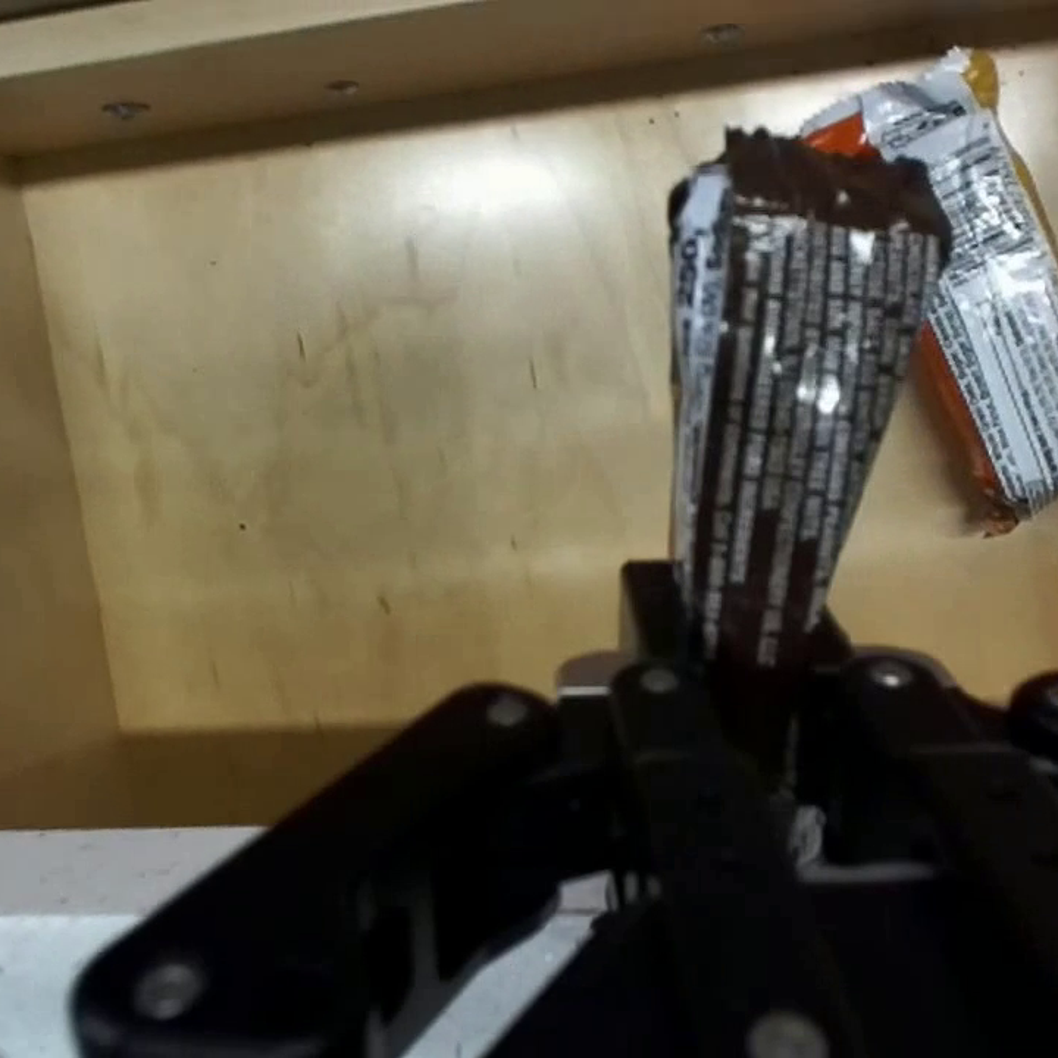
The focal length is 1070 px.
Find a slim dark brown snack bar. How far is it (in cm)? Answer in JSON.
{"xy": [826, 240], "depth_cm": 12.3}
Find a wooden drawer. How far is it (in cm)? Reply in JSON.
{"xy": [232, 335], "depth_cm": 34.3}
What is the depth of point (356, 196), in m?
0.327
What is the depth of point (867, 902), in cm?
9.1
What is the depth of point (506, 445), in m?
0.335
